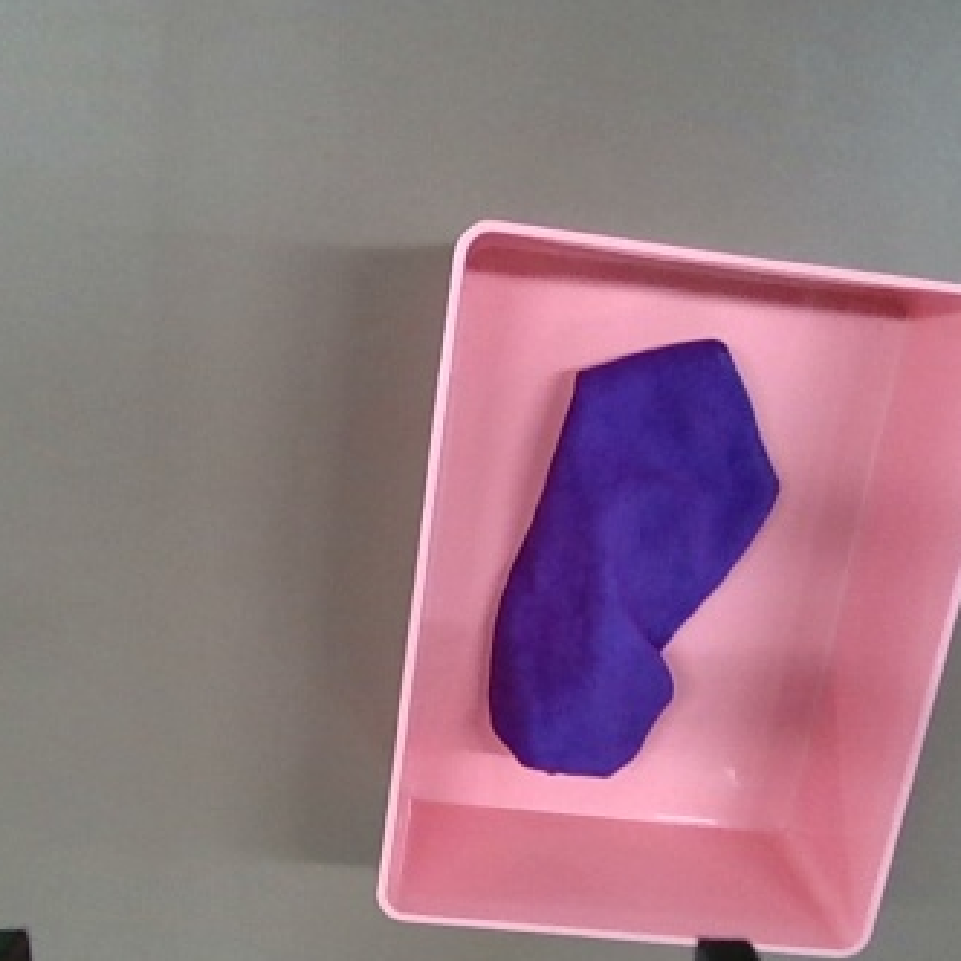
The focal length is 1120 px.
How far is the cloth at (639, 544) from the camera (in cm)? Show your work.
True span ≈ 23.0 cm
Opposite edges: (560, 775), (710, 340)
Apparent span = √((710 − 560)² + (775 − 340)²) = 460 px
Distance from the camera = focal length × true span ÷ apparent span = 1120 × 23.0 ÷ 460 = 56.0 cm
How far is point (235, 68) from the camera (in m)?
0.511
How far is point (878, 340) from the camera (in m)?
0.556
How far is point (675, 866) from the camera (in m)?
0.591
